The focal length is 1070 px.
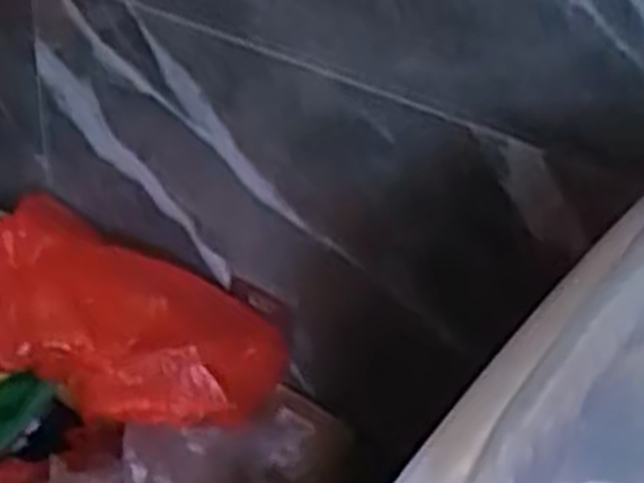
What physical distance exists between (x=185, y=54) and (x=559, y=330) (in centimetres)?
61.8

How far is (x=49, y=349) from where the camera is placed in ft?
3.570

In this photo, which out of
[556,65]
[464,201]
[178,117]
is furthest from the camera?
[178,117]

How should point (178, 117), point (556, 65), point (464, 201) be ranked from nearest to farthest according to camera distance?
point (556, 65) < point (464, 201) < point (178, 117)

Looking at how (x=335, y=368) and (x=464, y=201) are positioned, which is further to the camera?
(x=335, y=368)

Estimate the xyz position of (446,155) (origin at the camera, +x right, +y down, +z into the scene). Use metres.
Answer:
(0.107, -0.075, 0.990)

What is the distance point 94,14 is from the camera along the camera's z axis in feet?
3.706

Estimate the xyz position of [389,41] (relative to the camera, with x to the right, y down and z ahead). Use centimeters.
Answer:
(5.6, -17.4, 97.3)

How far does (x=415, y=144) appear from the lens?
39.30 inches

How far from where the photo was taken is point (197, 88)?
1.092m

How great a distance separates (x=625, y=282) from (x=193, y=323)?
608 millimetres

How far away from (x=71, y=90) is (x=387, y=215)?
0.408 m

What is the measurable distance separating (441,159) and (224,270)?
0.333 m

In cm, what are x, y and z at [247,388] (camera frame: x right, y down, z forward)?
(-8.0, 15.9, 115.3)

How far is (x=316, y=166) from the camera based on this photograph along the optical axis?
3.579 feet

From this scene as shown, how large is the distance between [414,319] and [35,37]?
0.505 metres

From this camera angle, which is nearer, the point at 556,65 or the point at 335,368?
the point at 556,65

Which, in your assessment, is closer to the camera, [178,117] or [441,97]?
[441,97]

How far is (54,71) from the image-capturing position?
3.965 ft

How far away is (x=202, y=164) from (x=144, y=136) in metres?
0.082

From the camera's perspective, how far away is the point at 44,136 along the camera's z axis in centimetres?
131.2

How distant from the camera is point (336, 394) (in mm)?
1216

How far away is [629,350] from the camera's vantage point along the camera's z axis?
1.796 feet
